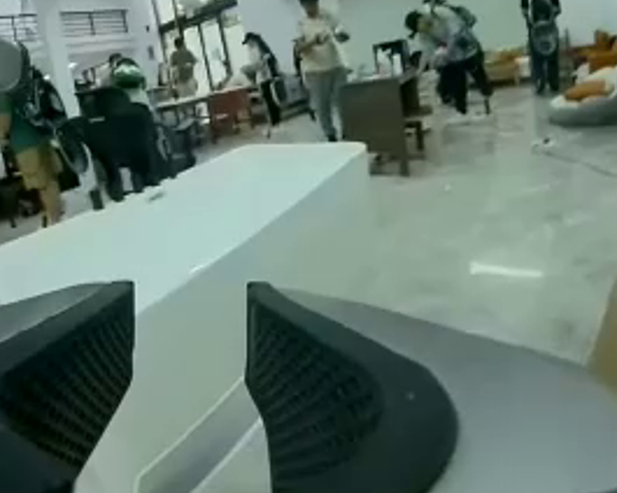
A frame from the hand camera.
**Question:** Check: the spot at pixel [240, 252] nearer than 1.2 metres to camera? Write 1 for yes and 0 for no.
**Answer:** 1

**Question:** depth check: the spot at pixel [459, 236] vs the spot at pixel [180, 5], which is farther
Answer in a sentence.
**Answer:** That's the spot at pixel [180, 5].

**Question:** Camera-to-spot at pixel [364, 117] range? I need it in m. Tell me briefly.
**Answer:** About 2.64 metres.

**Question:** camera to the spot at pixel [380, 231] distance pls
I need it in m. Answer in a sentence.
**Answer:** I'd say 2.07 metres.

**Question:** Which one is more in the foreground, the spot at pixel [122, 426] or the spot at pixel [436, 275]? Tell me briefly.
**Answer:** Should be the spot at pixel [122, 426].

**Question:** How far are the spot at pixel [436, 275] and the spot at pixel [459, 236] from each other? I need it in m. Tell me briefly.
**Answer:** Around 0.37 metres.

